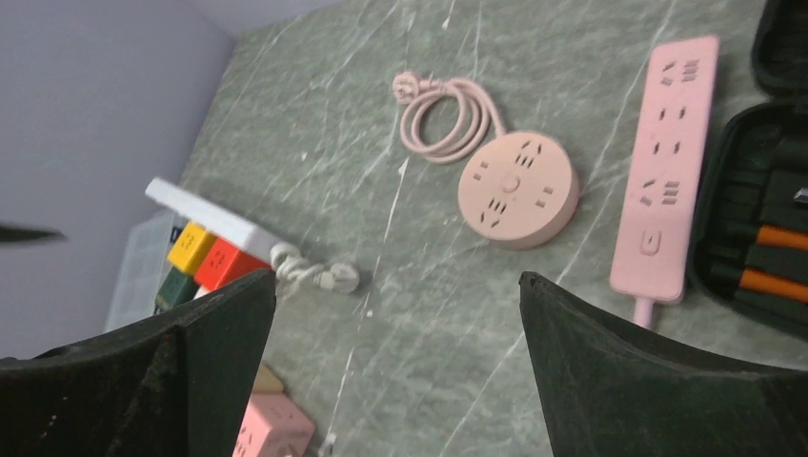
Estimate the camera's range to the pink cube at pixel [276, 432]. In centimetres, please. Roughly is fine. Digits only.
38
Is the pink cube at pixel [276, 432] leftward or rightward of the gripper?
left
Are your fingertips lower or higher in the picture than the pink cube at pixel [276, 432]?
higher
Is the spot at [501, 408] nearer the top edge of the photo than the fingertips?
no
